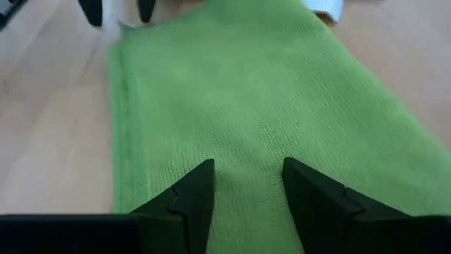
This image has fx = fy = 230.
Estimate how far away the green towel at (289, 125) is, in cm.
12.6
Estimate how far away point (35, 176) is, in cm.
12.9
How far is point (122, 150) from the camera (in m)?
0.129
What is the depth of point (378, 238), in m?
0.048
